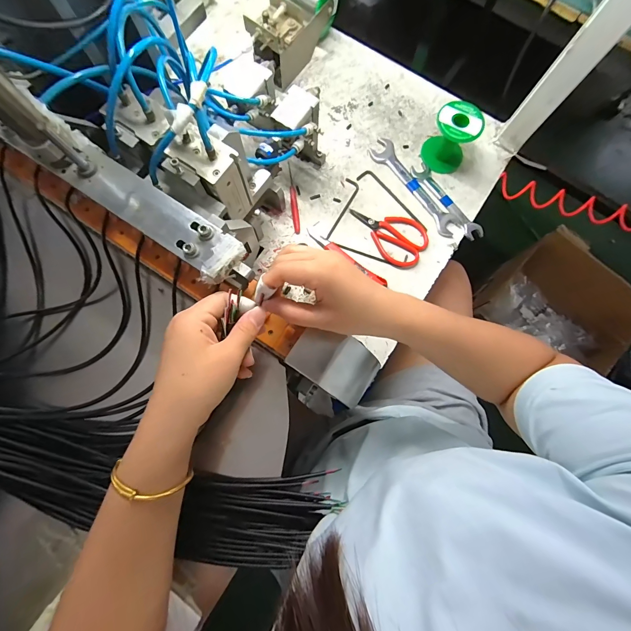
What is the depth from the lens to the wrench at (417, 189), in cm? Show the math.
Edge pixels: (370, 148), (452, 238)
Physical span parallel to the image plane ≈ 19.8 cm
Apparent span = √((452 − 370)² + (238 − 148)²) = 122 px
Focal length ≈ 310 px
Distance from the camera = focal length × physical span / apparent span = 310 × 19.8 / 122 = 50.3 cm
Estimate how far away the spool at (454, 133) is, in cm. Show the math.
Edge pixels: (473, 104), (430, 169)
Physical span parallel to the image plane ≈ 12.2 cm
Apparent span = √((473 − 430)² + (169 − 104)²) = 78 px
Distance from the camera = focal length × physical span / apparent span = 310 × 12.2 / 78 = 48.5 cm
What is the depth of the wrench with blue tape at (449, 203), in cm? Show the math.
Edge pixels: (412, 166), (477, 238)
Physical span parallel to the image plane ≈ 15.6 cm
Apparent span = √((477 − 412)² + (238 − 166)²) = 97 px
Distance from the camera = focal length × physical span / apparent span = 310 × 15.6 / 97 = 49.9 cm
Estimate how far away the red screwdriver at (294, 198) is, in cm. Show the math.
Edge pixels: (289, 162), (297, 234)
Physical span parallel to the image plane ≈ 11.7 cm
Apparent span = √((297 − 289)² + (234 − 162)²) = 72 px
Distance from the camera = focal length × physical span / apparent span = 310 × 11.7 / 72 = 50.4 cm
